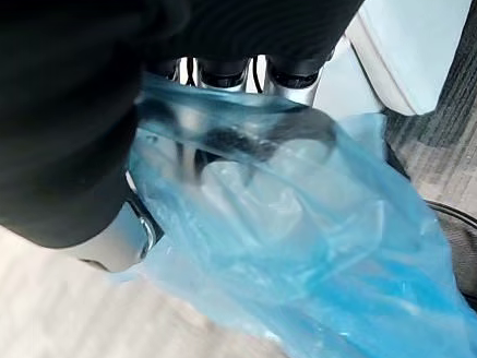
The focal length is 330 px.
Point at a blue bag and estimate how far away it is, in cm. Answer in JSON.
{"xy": [300, 242], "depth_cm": 12.1}
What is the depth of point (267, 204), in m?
0.116
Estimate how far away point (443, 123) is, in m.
0.588
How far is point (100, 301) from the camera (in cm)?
109.4
